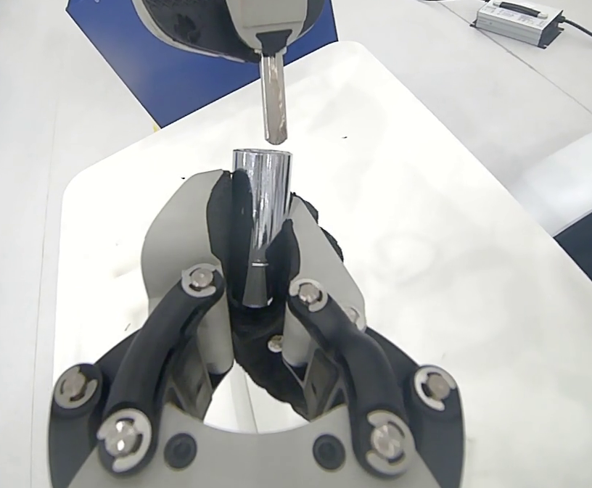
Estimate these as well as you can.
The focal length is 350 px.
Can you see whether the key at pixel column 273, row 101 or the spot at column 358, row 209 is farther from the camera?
The spot at column 358, row 209
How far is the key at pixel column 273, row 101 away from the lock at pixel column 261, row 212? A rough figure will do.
3 cm
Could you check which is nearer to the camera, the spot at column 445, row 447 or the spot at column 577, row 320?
The spot at column 445, row 447
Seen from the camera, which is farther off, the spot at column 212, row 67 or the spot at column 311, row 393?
The spot at column 212, row 67
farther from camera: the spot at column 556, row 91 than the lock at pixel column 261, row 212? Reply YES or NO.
YES
